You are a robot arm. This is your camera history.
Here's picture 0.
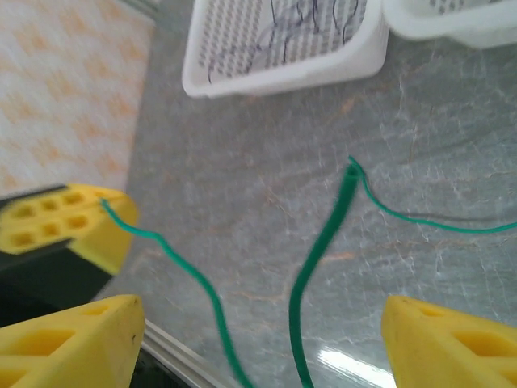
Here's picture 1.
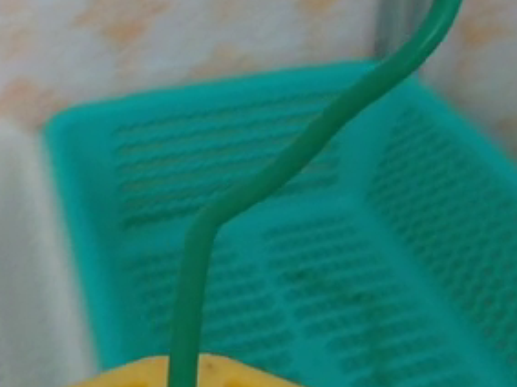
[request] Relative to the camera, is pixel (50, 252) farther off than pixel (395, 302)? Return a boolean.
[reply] false
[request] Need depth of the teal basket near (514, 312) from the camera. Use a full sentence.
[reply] The estimated depth of the teal basket near (514, 312) from the camera is 428 mm.
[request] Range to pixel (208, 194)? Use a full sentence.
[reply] Looking through the camera, pixel (208, 194) is about 520 mm away.
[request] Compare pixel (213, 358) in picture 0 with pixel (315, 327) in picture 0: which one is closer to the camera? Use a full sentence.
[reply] Of pixel (213, 358) in picture 0 and pixel (315, 327) in picture 0, the one in front from the camera's view is pixel (315, 327) in picture 0.
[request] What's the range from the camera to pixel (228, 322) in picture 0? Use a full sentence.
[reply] The distance from the camera to pixel (228, 322) in picture 0 is 434 mm.
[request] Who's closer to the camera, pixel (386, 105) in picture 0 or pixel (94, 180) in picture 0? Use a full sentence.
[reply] Of pixel (386, 105) in picture 0 and pixel (94, 180) in picture 0, nearest the camera position is pixel (386, 105) in picture 0.
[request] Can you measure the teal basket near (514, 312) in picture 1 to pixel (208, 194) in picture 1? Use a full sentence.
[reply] The distance separating the teal basket near (514, 312) in picture 1 and pixel (208, 194) in picture 1 is roughly 213 mm.
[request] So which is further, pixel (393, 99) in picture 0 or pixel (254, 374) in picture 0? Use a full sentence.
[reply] Of the two, pixel (393, 99) in picture 0 and pixel (254, 374) in picture 0, the farther is pixel (254, 374) in picture 0.
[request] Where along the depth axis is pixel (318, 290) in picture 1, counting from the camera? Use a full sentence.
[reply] Relative to the camera, pixel (318, 290) in picture 1 sits at a depth of 487 mm.
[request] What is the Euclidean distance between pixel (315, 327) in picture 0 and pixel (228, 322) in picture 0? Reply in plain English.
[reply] Straight-line distance, pixel (315, 327) in picture 0 to pixel (228, 322) in picture 0: 140 mm.
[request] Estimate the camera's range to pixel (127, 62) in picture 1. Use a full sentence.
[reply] Pixel (127, 62) in picture 1 has a depth from the camera of 477 mm.
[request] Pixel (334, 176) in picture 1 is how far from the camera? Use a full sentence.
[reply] Pixel (334, 176) in picture 1 is at a depth of 554 mm.
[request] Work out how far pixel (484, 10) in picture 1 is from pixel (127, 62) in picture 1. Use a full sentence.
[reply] In the real scene, pixel (484, 10) in picture 1 and pixel (127, 62) in picture 1 are separated by 240 mm, point to point.
